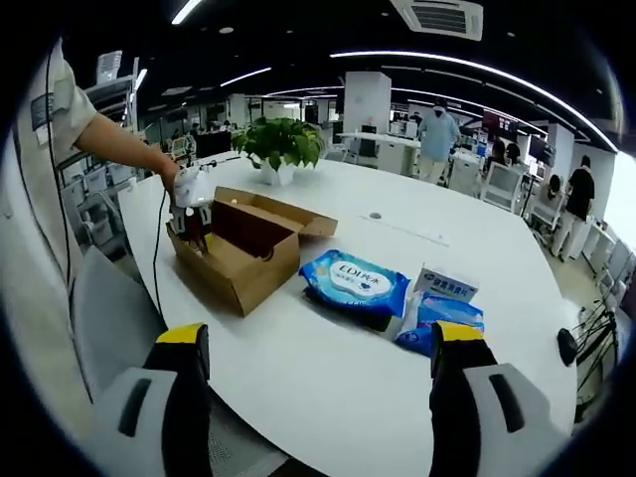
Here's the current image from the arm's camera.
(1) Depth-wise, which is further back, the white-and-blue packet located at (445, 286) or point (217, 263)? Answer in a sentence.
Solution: Of the white-and-blue packet located at (445, 286) and point (217, 263), the more remote from the camera is point (217, 263).
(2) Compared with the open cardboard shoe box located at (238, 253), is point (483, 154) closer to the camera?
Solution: no
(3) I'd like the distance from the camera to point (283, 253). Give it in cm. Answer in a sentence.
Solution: Relative to the camera, point (283, 253) sits at a depth of 35.6 centimeters.
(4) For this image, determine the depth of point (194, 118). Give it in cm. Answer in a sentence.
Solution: The camera sees point (194, 118) at a depth of 480.4 centimeters.
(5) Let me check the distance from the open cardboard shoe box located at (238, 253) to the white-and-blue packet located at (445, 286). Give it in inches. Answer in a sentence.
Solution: A string stretched from the open cardboard shoe box located at (238, 253) to the white-and-blue packet located at (445, 286) would measure 17.0 inches.
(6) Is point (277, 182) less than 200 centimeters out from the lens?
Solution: yes
